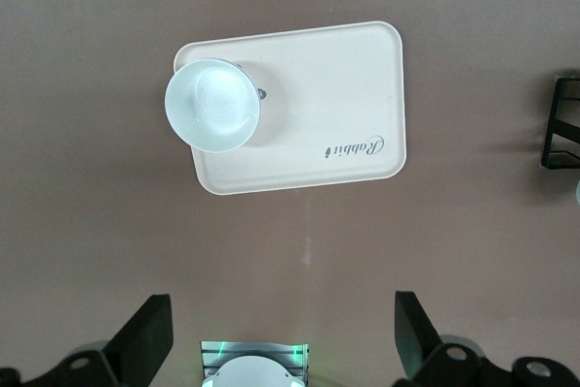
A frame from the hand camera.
From the hand's current position, the light blue cup at x=212, y=96 is to the left.
Going by the hand-eye camera, the hand must shift toward the light blue cup at x=212, y=96 up.
The gripper's remaining advance to be level with the light blue cup at x=212, y=96 is 35.9 cm.
